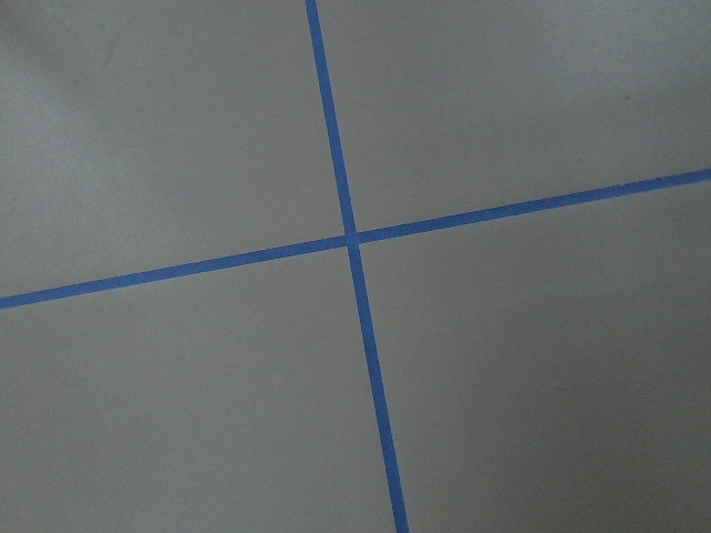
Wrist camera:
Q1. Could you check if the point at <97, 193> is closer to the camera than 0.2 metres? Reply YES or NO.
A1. NO

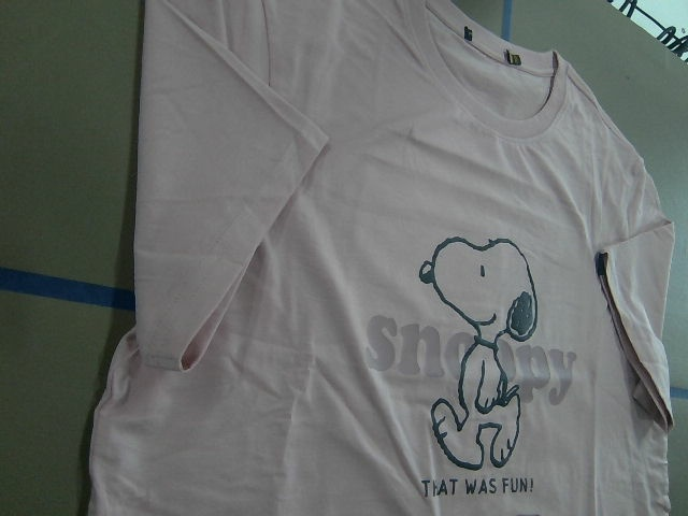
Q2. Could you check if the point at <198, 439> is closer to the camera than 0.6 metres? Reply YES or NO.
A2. YES

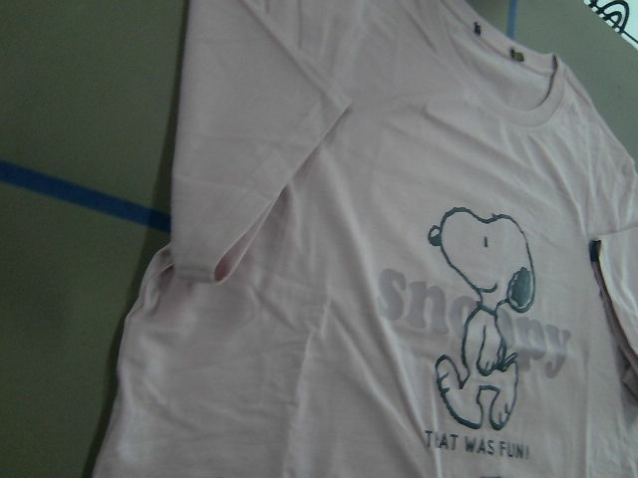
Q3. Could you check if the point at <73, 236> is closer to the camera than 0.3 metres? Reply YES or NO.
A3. YES

